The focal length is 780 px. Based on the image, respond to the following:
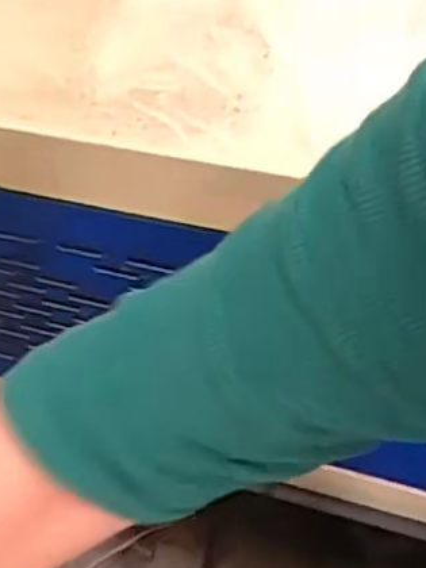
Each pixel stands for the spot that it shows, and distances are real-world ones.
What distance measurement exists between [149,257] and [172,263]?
0.019 metres

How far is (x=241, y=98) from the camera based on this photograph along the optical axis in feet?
1.703

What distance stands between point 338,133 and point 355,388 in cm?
32.0

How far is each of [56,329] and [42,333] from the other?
25mm

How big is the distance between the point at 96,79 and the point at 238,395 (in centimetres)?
34.9

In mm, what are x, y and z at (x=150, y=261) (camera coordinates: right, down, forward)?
(-51, -18, 622)

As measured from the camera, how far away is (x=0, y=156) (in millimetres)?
582

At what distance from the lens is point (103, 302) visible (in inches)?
26.76

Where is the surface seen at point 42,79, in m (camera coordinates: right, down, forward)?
(-0.123, -0.146, 0.555)

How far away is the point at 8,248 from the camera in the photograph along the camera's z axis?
2.197 feet

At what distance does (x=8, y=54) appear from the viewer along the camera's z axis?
0.555 metres

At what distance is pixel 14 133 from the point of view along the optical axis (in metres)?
0.558

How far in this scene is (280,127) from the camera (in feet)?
1.722

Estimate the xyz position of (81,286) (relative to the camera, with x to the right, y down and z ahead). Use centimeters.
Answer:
(-11.5, 0.2, 67.3)

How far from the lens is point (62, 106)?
21.51 inches

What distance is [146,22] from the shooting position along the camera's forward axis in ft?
1.742
